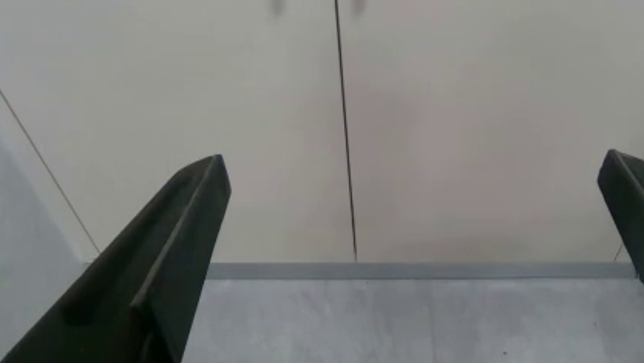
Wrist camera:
The camera depth at the spot at (246,213) is 726 mm.
The spot at (513,201) has a depth from the camera of 661 mm.
In this image, the depth of the spot at (340,54) is roughly 546 mm.
Along the camera's viewing axis, the spot at (227,322) is 838 mm out.
